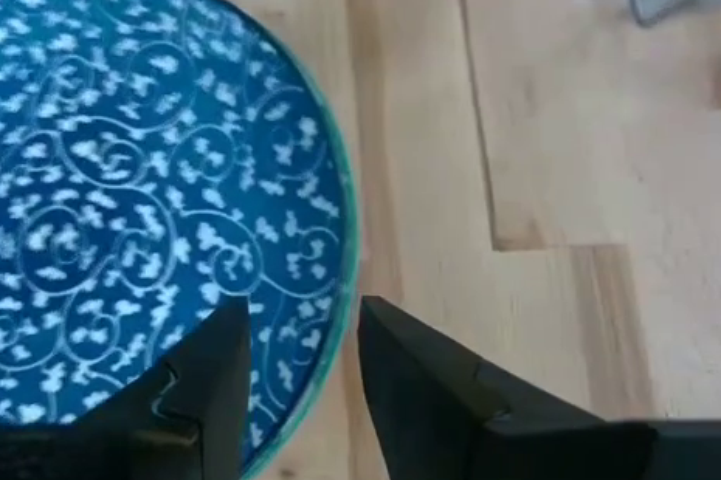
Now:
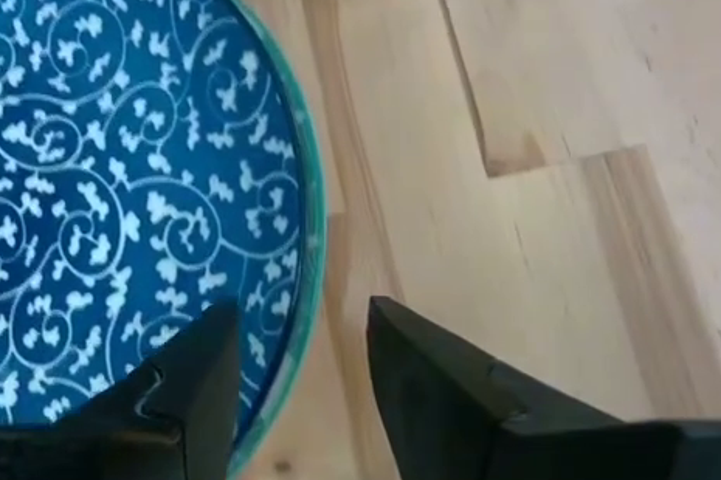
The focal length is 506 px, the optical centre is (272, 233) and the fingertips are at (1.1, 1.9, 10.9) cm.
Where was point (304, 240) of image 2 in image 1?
[338, 289]
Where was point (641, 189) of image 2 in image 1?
[618, 281]
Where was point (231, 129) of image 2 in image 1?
[283, 181]
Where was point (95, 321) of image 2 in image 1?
[140, 328]
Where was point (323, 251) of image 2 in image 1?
[351, 298]
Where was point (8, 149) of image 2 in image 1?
[76, 162]
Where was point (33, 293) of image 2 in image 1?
[86, 295]
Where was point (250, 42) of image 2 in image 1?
[311, 110]
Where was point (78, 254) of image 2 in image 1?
[131, 267]
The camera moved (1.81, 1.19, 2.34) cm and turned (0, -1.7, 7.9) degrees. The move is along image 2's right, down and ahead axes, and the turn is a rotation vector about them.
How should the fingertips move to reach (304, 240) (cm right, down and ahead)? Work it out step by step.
Match in image 1: (338, 289)
Lens distortion: small
Without the rotation = (338, 289) rotated by (0, 1.7, -7.9) degrees = (360, 279)
Shift in x = 360 − 304 = 56 px
Pixels from centre = 360 − 272 = 88 px
Depth = (focal length × move right − pixels from centre × move ahead) / shift = (506 × 1.81 − 88 × 2.34) / 56 = (915.86 − 205.92) / 56 = 709.94 / 56 = 12.7 cm
Right of the camera = (x − centre x) × depth / focal length = (304 − 272) × 12.7 / 506 = 0.8 cm
Down from the camera = (y − centre y) × depth / focal length = (240 − 233) × 12.7 / 506 = 0.2 cm
From the fingertips = (right, down, depth) − fingertips = (0.8, 0.2, 12.7) − (1.1, 1.9, 10.9) = (-0.3, -1.7, 1.8) cm
If I closed now, would that point be between the fingertips? no
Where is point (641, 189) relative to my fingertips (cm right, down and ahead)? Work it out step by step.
Match in image 1: (618, 281)
Lens distortion: small
Without the rotation = (618, 281) rotated by (0, 1.7, -7.9) degrees = (644, 232)
Shift in y = 232 − 189 = 43 px
Pixels from centre = 232 − 233 = -1 px
Depth = (focal length × move down − pixels from centre × move ahead) / shift = (506 × 1.19 − (-1) × 2.34) / 43 = (602.14 − (-2.34)) / 43 = 604.48 / 43 = 14.1 cm
Right of the camera = (x − centre x) × depth / focal length = (641 − 272) × 14.1 / 506 = 10.3 cm
Down from the camera = (y − centre y) × depth / focal length = (189 − 233) × 14.1 / 506 = -1.2 cm
From the fingertips = (right, down, depth) − fingertips = (10.3, -1.2, 14.1) − (1.1, 1.9, 10.9) = (9.2, -3.1, 3.2) cm
If I closed now, would that point be between the fingertips? no
